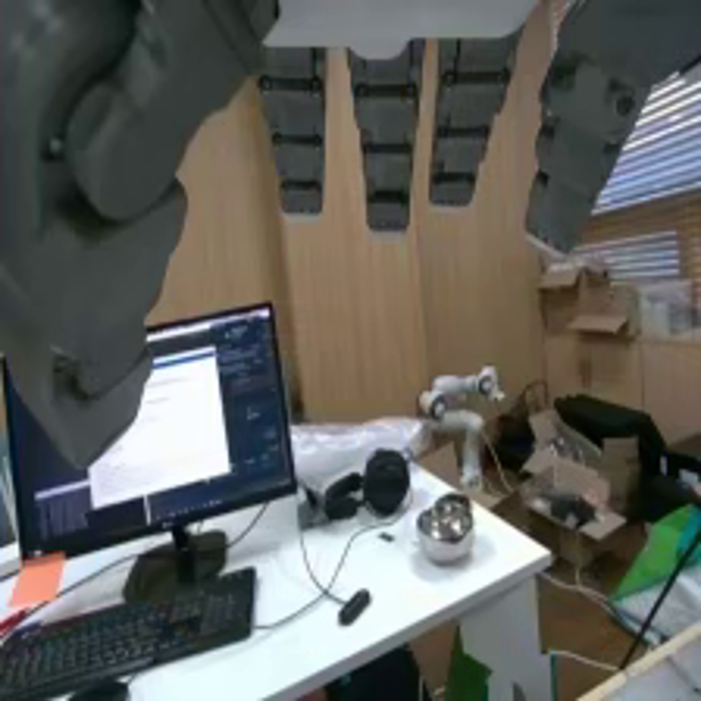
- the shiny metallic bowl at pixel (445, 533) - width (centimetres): 9.9
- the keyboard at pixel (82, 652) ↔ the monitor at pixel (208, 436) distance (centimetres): 34.8
